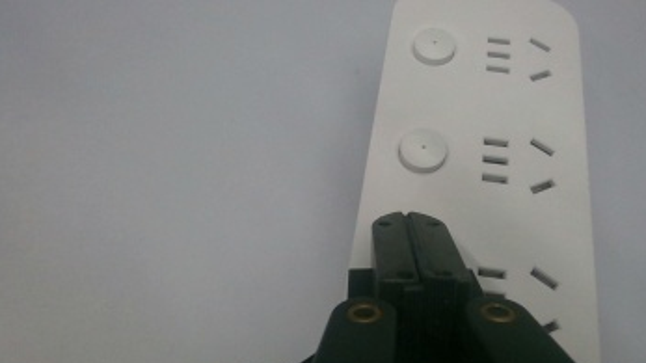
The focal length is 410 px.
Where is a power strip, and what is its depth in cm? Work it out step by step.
Location: (477, 162)
Edges: (363, 188), (587, 188)
Apparent size = 587 - 363 = 224 px
Actual size ≈ 6.6 cm
Distance = focal length * actual size / apparent size = 410 * 6.6 / 224 = 12.1 cm
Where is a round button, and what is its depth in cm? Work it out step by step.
Location: (423, 144)
Edges: (406, 134), (438, 166)
Apparent size = sqrt((438 - 406)^2 + (166 - 134)^2) = 45 px
Actual size ≈ 1.4 cm
Distance = focal length * actual size / apparent size = 410 * 1.4 / 45 = 12.8 cm
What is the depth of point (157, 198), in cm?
15.3
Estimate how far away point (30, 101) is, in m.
0.171
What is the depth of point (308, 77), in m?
0.176
